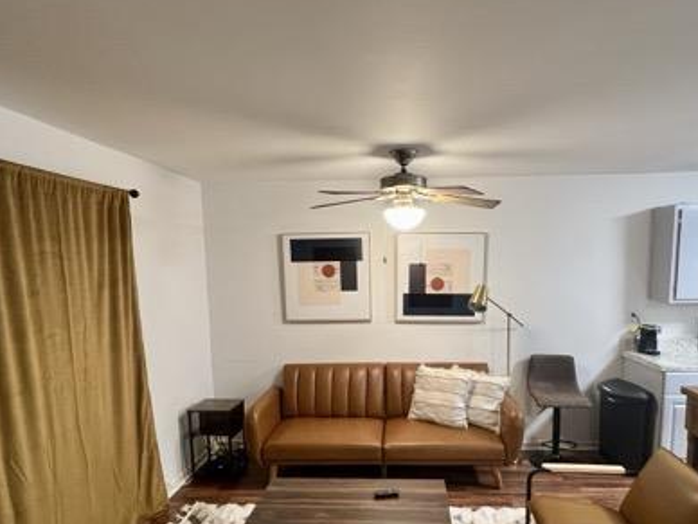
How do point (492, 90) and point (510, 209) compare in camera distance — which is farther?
point (510, 209)

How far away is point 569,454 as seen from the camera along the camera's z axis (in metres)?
3.47

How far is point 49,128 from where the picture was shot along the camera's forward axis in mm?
2582

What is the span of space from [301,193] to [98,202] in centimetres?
174

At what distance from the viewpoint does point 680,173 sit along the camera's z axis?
11.9 feet

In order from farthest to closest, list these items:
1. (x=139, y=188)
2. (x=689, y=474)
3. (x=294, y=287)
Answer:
1. (x=294, y=287)
2. (x=139, y=188)
3. (x=689, y=474)

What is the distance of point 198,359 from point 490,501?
272cm

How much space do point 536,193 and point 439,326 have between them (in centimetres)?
145

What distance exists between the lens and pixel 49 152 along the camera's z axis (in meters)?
2.55

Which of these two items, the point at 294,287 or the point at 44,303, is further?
the point at 294,287

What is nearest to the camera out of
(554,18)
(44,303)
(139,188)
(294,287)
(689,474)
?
(554,18)

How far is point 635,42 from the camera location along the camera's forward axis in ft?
5.03

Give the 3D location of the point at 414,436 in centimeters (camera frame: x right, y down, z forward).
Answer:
(51, 135, 312)

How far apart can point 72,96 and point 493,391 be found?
315 centimetres

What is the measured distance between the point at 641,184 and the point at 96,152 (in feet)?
13.5

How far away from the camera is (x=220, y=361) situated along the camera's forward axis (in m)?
4.15

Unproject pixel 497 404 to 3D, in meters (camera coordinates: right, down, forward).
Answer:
(1.19, 1.14, 3.22)

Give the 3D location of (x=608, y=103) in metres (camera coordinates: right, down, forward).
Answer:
(1.25, -0.73, 2.09)

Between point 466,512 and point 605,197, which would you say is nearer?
point 466,512

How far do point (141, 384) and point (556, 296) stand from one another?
11.1 ft

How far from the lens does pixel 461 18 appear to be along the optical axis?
143 centimetres

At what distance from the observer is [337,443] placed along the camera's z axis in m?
3.09

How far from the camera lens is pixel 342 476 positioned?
3.33m
